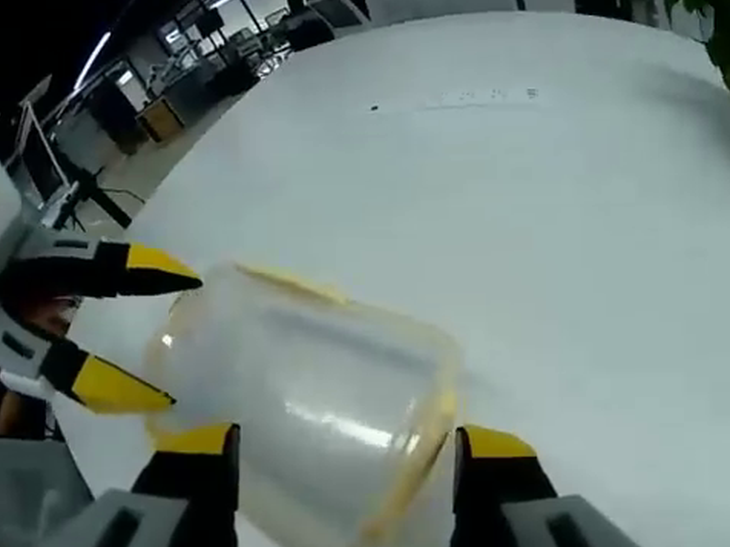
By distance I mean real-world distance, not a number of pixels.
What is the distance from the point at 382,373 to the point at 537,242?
140 mm

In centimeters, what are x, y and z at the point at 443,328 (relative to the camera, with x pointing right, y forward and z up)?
(5.0, 19.7, -3.5)

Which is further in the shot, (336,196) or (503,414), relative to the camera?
(336,196)

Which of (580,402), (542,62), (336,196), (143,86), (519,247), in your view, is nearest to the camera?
(580,402)

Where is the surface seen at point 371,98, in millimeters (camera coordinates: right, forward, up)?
(14, 431, 260)

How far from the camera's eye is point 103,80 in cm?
331.6

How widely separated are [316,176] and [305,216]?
64 millimetres

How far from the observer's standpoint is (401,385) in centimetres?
17.7

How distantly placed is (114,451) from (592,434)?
407mm

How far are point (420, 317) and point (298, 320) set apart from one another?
82mm

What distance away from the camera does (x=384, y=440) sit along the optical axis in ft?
0.497

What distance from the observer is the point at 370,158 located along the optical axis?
0.333 metres

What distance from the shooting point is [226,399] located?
7.66 inches

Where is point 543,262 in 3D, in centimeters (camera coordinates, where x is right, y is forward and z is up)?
(12.1, 19.5, 0.7)

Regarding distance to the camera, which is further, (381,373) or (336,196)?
(336,196)

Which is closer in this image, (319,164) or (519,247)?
(519,247)

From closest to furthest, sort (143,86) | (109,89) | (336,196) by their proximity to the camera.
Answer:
(336,196) < (109,89) < (143,86)

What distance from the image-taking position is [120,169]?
4.064 metres

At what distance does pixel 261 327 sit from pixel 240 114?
0.645m

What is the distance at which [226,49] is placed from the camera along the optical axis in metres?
3.654

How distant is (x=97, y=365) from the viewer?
0.104 metres

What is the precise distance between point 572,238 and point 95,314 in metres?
0.624

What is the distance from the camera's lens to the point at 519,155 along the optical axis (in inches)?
10.24
